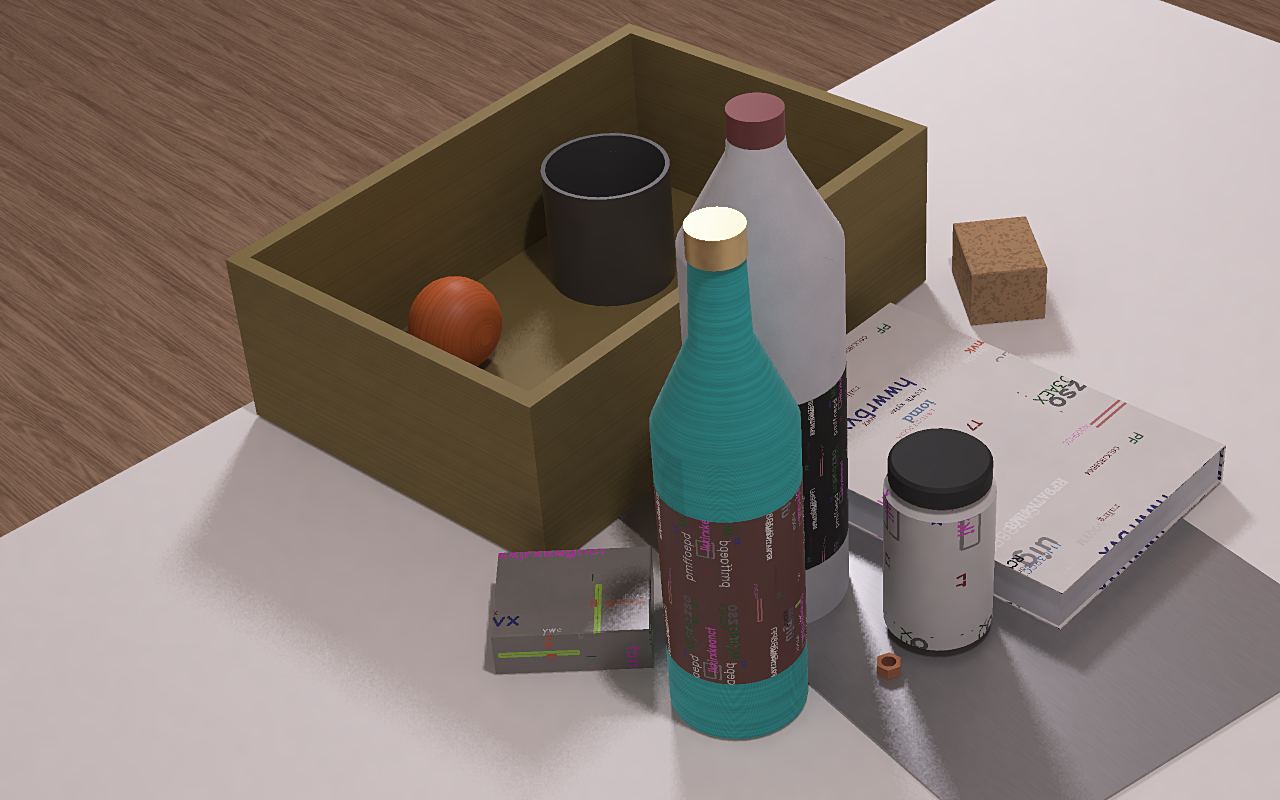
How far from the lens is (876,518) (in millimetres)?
1347

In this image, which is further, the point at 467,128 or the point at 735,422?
the point at 467,128

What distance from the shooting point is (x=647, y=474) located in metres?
1.392

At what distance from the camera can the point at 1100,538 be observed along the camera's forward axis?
1.299 metres

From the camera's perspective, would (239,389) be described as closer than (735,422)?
No

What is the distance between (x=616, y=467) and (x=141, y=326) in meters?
1.513

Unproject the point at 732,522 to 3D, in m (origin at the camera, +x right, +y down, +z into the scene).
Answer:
(0.046, 0.061, 1.139)

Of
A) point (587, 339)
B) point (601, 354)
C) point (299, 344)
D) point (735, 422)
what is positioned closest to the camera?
point (735, 422)

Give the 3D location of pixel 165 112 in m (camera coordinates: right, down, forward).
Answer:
(-0.658, -0.398, 3.181)

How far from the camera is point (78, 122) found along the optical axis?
124.94 inches

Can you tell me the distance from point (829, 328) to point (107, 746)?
1.495ft

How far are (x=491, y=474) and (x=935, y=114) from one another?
58.3cm

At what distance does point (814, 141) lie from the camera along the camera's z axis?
156.0cm

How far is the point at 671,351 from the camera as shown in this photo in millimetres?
1365

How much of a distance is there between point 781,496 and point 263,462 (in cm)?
43.9

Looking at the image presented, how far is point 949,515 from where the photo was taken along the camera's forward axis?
3.973 feet

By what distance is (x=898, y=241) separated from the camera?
1.523 meters

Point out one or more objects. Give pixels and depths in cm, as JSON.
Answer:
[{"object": "book", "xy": [1045, 446], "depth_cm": 137.0}, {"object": "bottle", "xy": [729, 504], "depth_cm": 113.2}]
